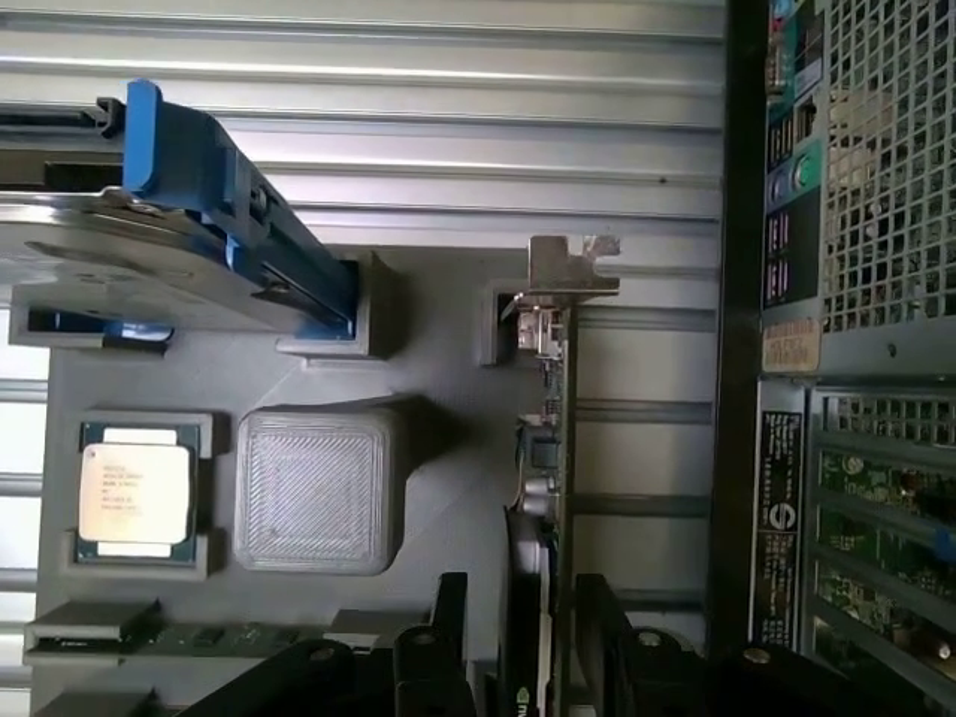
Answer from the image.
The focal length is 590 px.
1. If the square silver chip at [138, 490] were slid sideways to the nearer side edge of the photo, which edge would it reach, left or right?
Left
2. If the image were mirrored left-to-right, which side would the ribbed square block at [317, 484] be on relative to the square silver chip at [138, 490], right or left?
Left
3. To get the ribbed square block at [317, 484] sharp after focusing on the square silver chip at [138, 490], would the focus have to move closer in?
Yes
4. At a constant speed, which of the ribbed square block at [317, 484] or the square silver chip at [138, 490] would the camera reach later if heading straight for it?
The square silver chip
